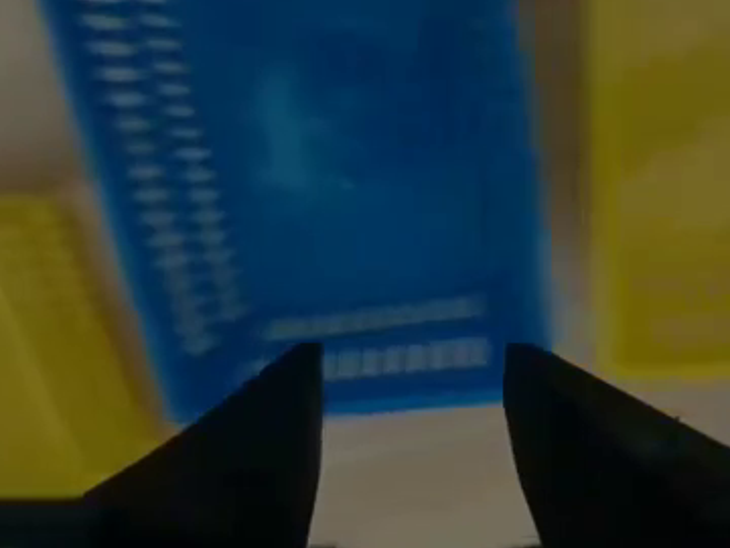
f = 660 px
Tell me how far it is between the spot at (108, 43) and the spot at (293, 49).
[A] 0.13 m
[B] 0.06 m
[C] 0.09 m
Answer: B
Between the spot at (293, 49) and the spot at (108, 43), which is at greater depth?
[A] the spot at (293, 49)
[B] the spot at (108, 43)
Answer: A
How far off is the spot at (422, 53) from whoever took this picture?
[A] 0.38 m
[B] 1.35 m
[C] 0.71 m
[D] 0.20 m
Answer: D
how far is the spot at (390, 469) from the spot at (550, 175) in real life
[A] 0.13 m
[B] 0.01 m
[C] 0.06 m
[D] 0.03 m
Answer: A
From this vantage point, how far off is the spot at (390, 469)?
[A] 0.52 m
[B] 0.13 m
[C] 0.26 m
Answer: C
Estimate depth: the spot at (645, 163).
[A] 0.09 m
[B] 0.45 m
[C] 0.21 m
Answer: C
